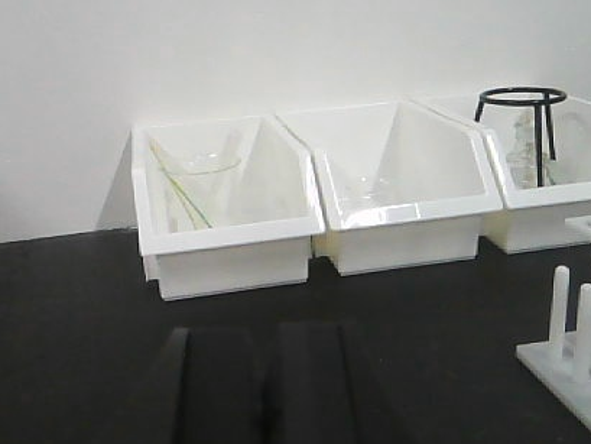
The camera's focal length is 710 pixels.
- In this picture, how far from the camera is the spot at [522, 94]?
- about 0.763 m
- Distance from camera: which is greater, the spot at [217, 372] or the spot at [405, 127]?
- the spot at [405, 127]
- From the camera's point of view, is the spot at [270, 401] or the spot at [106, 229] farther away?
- the spot at [106, 229]
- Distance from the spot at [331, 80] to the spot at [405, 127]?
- about 0.099 m
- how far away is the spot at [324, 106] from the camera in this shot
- about 0.812 m
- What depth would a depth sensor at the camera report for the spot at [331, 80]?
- about 0.803 m
